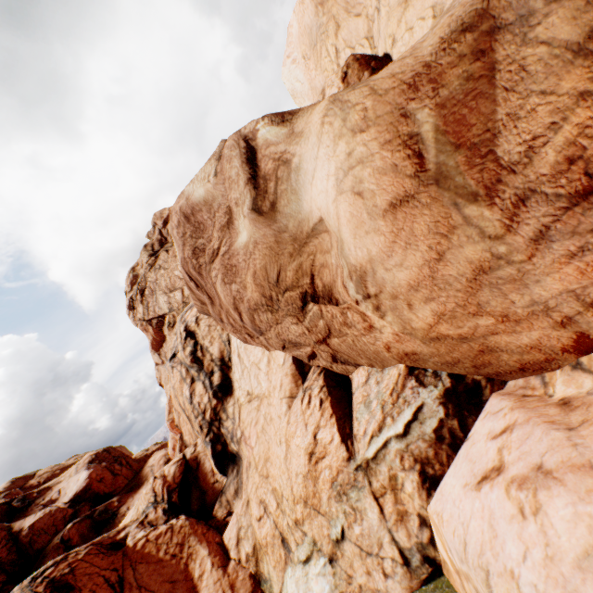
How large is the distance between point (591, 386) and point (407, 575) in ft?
17.2

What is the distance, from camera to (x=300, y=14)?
14.3 meters

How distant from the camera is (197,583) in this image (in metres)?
9.76

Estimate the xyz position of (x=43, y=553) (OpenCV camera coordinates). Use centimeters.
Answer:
(-2978, 3022, 3484)

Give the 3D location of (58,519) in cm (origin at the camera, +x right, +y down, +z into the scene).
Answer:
(-3119, 2924, 3891)

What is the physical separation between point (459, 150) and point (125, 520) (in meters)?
19.9

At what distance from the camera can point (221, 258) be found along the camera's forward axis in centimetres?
1150

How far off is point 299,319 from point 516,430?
5636 millimetres

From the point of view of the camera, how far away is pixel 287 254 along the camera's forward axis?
28.6 feet

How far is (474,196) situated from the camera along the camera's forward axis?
493cm

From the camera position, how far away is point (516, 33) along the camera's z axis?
5082mm

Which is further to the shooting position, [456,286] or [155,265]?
[155,265]

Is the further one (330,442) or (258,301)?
(258,301)

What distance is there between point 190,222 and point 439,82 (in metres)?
10.5

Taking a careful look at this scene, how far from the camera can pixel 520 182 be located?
4.69 meters

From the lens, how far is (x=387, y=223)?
5.84m

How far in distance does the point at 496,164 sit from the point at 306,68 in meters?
14.7

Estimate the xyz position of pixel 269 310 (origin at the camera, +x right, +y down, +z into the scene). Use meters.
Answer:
(-0.94, 0.49, 10.21)

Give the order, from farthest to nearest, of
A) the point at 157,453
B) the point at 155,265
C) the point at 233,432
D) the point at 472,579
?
the point at 157,453 > the point at 155,265 > the point at 233,432 > the point at 472,579

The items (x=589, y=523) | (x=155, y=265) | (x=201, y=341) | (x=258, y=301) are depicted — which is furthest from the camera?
(x=155, y=265)

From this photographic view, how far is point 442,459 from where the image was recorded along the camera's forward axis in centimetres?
645

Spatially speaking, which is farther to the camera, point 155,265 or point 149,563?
point 155,265

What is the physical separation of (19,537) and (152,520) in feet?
141
